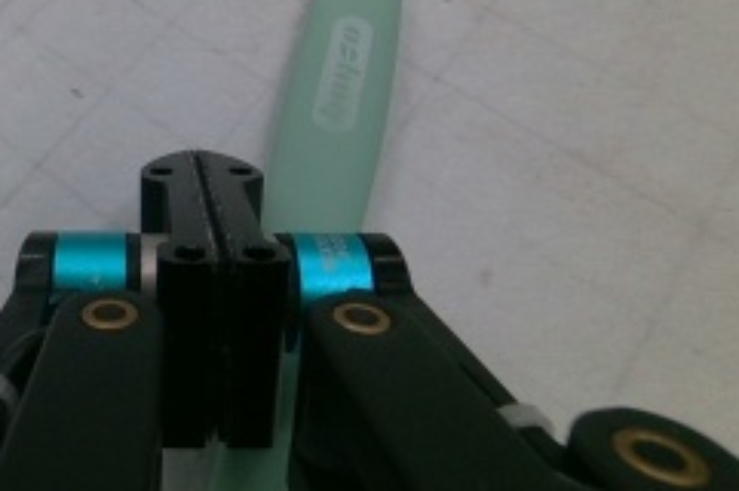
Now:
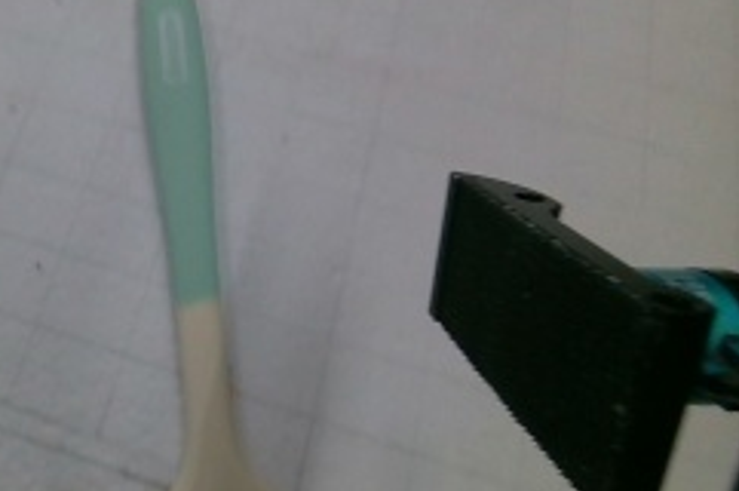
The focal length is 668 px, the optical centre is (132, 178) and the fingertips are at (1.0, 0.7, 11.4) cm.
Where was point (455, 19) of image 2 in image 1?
out of view
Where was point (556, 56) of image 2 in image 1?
out of view
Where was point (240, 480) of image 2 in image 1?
out of view
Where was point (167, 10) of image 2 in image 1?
[352, 17]
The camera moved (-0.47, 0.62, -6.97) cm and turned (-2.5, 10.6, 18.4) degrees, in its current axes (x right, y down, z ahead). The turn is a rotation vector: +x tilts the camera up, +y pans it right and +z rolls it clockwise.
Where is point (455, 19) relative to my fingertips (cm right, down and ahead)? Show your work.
In image 1: out of view, so can't triangulate
Depth ≈ 19.9 cm
Right of the camera = (x - centre x) · depth / focal length = (455 - 132) · 19.9 / 668 = 9.6 cm
Down from the camera = (y - centre y) · depth / focal length = (19 - 178) · 19.9 / 668 = -4.7 cm
Offset = (right, down, depth) - fingertips = (9.6, -4.7, 19.9) - (1.0, 0.7, 11.4) = (8.6, -5.4, 8.5) cm
Would closing now pinch that exact spot? no
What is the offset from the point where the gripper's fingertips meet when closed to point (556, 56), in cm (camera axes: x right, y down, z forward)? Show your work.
In image 1: out of view, so can't triangulate
Depth ≈ 19.3 cm
Right of the camera ≈ 12.4 cm
Down from the camera ≈ -3.5 cm
Offset = (right, down, depth) - fingertips = (12.4, -3.5, 19.3) - (1.0, 0.7, 11.4) = (11.4, -4.2, 7.9) cm
Would closing now pinch that exact spot? no
